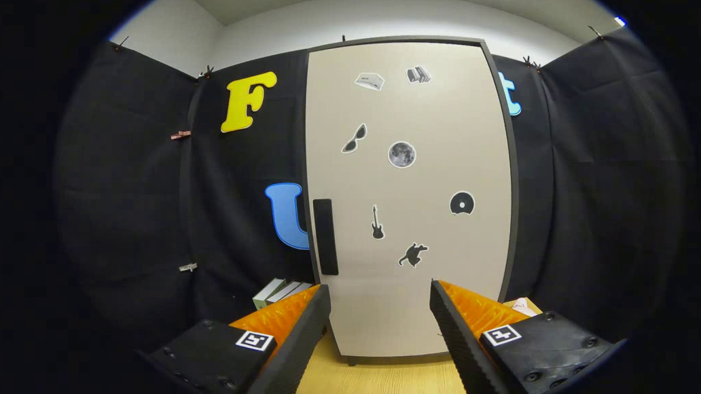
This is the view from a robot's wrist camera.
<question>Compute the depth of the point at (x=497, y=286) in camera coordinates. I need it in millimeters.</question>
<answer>Around 315 millimeters.</answer>
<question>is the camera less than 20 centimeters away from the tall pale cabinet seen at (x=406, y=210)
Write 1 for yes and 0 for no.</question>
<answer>0</answer>
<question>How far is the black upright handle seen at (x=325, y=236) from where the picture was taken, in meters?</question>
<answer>Around 0.375 meters.</answer>
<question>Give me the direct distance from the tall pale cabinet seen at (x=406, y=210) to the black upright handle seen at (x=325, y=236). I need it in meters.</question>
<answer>Around 0.145 meters.</answer>
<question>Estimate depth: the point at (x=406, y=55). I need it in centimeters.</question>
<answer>Around 31.6 centimeters.</answer>
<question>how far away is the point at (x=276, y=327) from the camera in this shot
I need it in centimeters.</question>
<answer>Around 9.2 centimeters.</answer>
